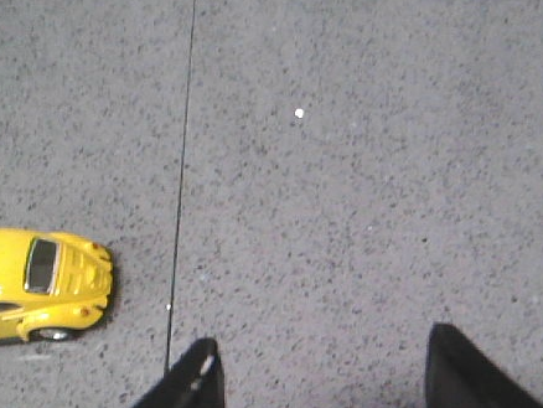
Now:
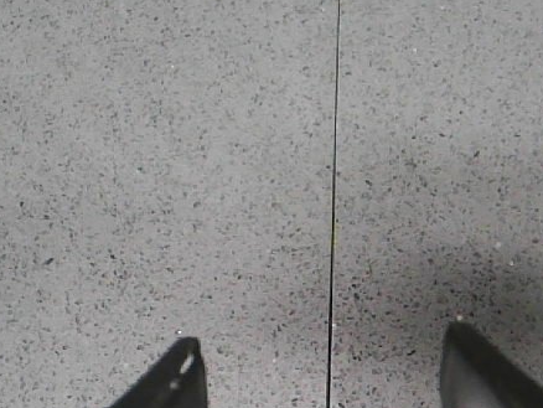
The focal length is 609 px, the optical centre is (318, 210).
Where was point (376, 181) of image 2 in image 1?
[225, 168]
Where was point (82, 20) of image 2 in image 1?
out of view
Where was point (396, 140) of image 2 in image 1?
[246, 131]
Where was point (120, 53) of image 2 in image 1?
out of view
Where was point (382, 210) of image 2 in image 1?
[231, 192]
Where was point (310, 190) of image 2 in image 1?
[156, 182]
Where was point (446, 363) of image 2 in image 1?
on the gripper
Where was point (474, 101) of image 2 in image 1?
[323, 92]
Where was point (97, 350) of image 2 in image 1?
out of view
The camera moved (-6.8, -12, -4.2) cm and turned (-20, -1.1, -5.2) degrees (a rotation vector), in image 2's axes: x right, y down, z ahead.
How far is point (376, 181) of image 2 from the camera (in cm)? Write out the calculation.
Match in image 1: (225, 168)
Lens distortion: small
With the camera's turn undone = (225, 168) rotated by (20, 1.1, 5.2) degrees = (244, -69)
Parallax in y = -69 - 181 = -250 px
Pixels from centre = -69 - 210 = -279 px
Depth = (focal length * move down - pixels from centre * move ahead) / parallax = (609 * (-12) - (-279) * (-4.2)) / (-250) = (-7308 - 1171.8) / (-250) = -8479.8 / (-250) = 33.9 cm
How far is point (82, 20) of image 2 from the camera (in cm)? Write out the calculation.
Match in image 1: out of view, so can't triangulate
Depth by eye: about 36.8 cm
